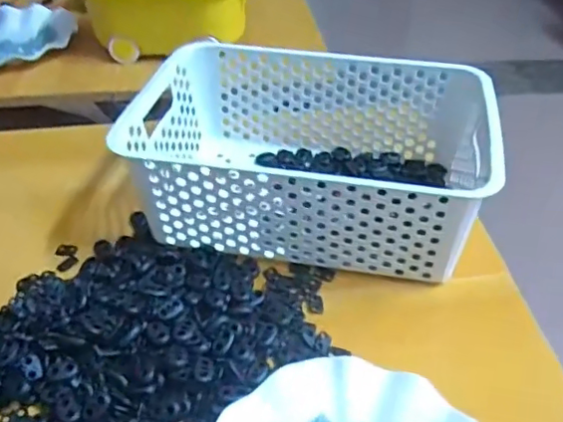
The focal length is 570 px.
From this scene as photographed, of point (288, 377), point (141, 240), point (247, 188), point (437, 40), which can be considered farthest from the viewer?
point (437, 40)

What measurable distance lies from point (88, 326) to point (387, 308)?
0.240m

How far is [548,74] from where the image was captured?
1.804 m

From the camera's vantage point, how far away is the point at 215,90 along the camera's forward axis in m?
0.616

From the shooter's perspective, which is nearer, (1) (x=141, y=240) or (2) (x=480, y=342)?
(2) (x=480, y=342)

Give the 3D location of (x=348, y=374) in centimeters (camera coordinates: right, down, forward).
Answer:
(4.7, 11.5, 39.8)

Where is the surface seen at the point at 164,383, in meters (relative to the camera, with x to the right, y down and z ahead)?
(-0.081, 0.120, 0.398)

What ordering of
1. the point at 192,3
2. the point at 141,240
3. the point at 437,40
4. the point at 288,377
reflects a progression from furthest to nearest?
the point at 437,40
the point at 192,3
the point at 141,240
the point at 288,377

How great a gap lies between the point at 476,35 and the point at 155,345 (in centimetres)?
171.4

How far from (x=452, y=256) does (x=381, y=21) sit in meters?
1.623

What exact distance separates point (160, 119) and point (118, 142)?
0.088 metres

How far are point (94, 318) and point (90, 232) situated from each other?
144mm

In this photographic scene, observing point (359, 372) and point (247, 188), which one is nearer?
point (359, 372)

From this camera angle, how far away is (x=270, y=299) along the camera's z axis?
0.470 metres

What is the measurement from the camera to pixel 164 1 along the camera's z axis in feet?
2.480

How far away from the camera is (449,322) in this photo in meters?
0.470

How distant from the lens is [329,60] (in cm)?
57.1

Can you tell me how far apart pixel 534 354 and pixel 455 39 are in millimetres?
1608

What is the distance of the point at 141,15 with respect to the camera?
764 millimetres

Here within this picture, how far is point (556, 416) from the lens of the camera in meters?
0.402

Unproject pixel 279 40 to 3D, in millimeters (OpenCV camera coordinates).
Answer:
(-3, -277, 924)

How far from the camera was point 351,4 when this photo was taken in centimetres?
191.5

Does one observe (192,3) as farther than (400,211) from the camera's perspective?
Yes
